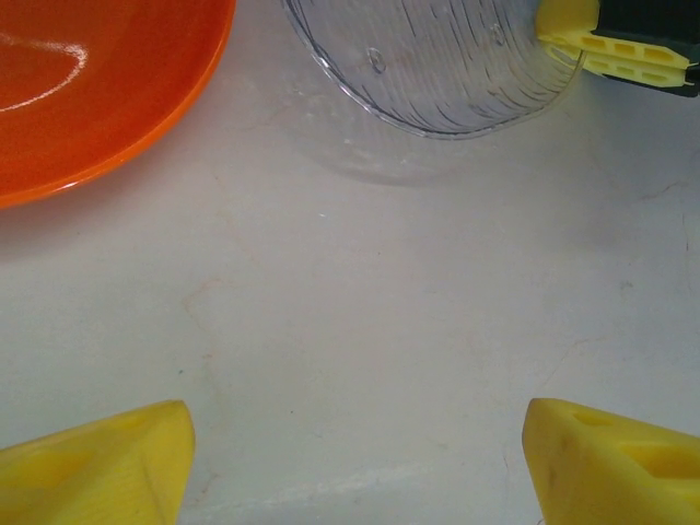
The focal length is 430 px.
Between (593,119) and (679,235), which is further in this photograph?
(679,235)

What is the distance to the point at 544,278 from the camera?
187 mm

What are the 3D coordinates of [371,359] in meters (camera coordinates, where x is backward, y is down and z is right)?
(-0.150, 0.034, 0.007)

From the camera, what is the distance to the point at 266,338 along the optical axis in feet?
0.45

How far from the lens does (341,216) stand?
0.15m

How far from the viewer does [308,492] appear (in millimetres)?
137

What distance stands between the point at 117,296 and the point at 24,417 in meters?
0.04

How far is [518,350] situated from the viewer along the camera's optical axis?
0.582 ft

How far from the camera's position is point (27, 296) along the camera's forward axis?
0.364 feet

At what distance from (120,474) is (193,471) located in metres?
0.06

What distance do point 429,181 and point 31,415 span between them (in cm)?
14.4

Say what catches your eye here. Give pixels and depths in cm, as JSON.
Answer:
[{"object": "orange plate", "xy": [88, 88], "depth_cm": 11.3}]

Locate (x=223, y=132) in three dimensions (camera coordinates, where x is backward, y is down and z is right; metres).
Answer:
(-0.135, -0.041, -0.040)

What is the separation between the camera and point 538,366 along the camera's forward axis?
0.18 m

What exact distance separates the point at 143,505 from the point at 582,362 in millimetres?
183

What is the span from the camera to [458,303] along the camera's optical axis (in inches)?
6.57

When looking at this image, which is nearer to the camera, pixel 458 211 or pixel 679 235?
pixel 458 211
